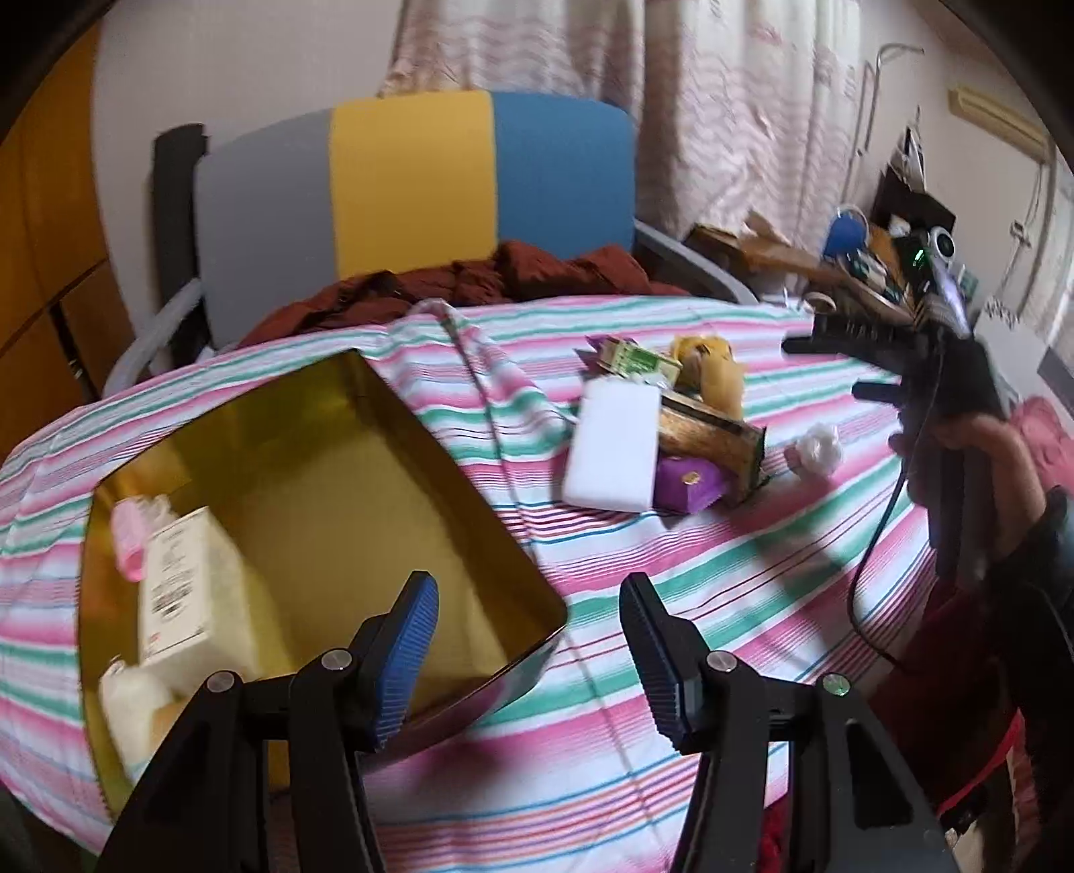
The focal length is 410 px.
With the camera unmoved, the horizontal direction the gold tin box seen at x=333, y=492 must move in to be centred is right.
The photo shows the gold tin box seen at x=333, y=492, relative to the white foam block seen at x=613, y=446, on the left.
